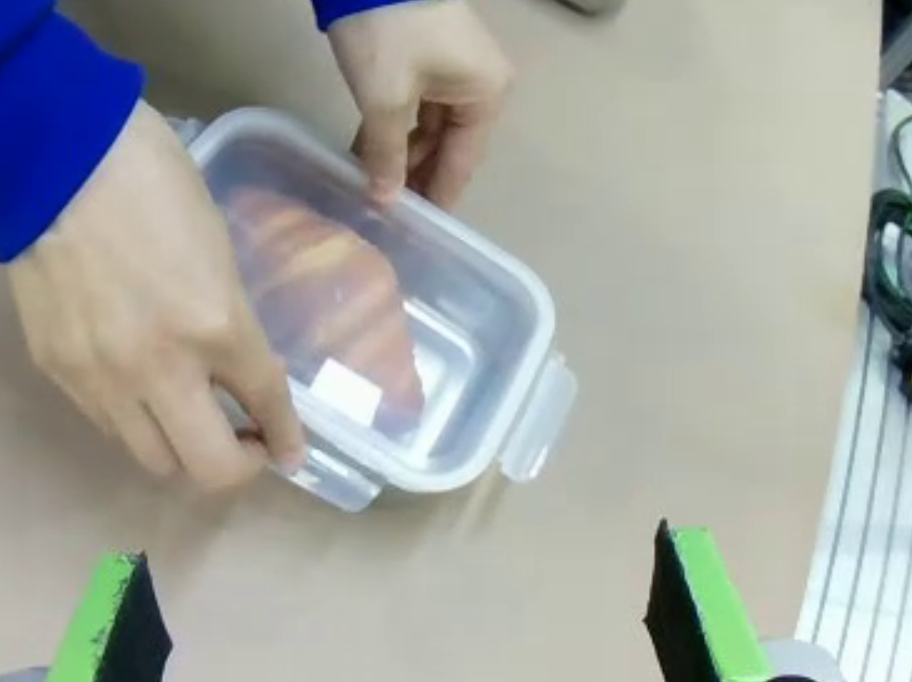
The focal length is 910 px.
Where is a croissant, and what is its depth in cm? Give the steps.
Pixel: (323, 286)
Edge pixels: (277, 194), (396, 433)
Span in the image = sqrt((396 - 277)^2 + (433 - 194)^2) = 267 px
Physical span ≈ 13.0 cm
Distance = focal length * physical span / span in the image = 910 * 13.0 / 267 = 44.3 cm
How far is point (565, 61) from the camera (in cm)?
61.2
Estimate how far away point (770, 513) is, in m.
0.484
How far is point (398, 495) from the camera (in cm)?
42.5
